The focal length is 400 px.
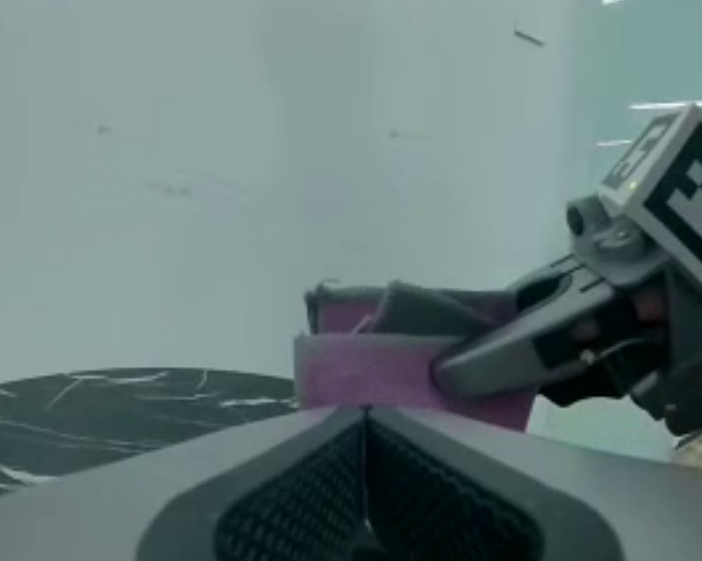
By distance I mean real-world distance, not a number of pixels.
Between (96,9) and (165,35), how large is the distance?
0.377 ft

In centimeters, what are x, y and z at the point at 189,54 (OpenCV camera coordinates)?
(-24.6, -33.2, 51.4)

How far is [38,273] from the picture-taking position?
50.7 cm

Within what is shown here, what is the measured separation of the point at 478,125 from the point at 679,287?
25.55 inches

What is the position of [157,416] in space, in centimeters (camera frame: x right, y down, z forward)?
(-24.2, 17.6, 47.5)

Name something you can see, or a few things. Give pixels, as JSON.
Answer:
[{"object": "cloth", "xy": [372, 366]}]

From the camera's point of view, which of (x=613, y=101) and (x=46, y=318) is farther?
(x=613, y=101)

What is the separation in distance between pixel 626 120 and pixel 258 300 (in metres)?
1.016

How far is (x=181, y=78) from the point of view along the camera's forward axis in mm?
519

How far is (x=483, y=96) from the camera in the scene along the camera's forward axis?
0.703 metres

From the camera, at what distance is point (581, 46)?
30.52 inches

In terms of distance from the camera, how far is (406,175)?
681 millimetres

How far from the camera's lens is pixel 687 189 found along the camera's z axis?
0.137 m

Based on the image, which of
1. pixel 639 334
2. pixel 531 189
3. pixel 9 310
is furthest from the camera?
pixel 531 189

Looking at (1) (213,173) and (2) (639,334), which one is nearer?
(2) (639,334)

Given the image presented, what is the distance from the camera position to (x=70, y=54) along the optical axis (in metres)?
0.453

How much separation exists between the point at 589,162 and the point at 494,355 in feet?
2.889

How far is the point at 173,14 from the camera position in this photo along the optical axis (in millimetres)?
490
